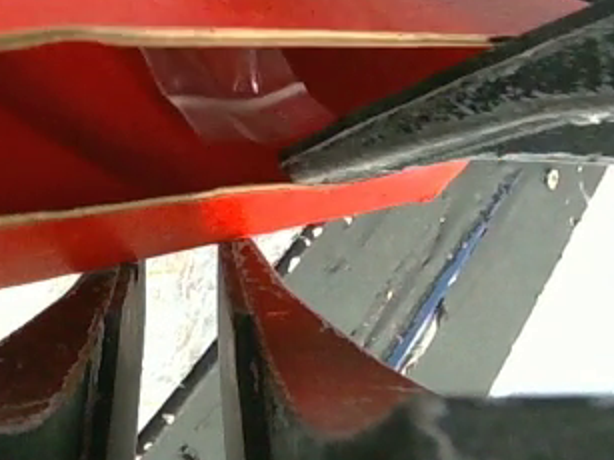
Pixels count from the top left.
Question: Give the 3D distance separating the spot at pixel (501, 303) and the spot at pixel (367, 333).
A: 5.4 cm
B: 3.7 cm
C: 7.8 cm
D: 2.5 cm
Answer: C

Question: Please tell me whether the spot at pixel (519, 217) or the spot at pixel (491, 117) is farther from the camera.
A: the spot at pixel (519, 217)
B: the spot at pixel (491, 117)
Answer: A

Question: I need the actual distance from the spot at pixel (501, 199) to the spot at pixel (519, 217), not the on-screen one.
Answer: 1.5 cm

